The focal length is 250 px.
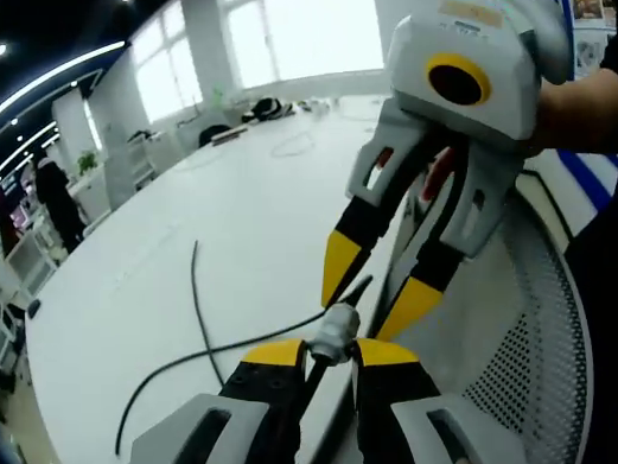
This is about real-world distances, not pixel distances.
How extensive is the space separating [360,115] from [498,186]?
122.1 cm

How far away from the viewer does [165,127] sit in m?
3.240

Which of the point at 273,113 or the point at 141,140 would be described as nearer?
the point at 273,113

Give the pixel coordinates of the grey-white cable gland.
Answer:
(333, 329)

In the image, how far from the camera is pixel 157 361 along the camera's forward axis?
0.326 m

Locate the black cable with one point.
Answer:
(190,357)

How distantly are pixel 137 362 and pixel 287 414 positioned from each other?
440mm

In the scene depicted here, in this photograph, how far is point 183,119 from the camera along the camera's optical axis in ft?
9.924

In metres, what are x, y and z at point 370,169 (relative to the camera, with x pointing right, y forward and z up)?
(0.034, 0.134, 0.035)

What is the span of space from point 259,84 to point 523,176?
9.490 ft

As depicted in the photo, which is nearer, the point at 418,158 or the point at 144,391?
the point at 418,158

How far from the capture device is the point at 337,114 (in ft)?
4.135

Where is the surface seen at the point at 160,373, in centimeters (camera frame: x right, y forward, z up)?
(-24.4, 30.7, -22.8)

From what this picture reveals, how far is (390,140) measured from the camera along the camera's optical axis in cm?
12.7

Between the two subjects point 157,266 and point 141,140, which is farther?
point 141,140

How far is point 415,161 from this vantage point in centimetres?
12.6

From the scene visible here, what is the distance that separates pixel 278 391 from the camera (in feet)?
0.222

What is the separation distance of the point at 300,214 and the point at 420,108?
1.525 feet

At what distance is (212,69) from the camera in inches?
93.73
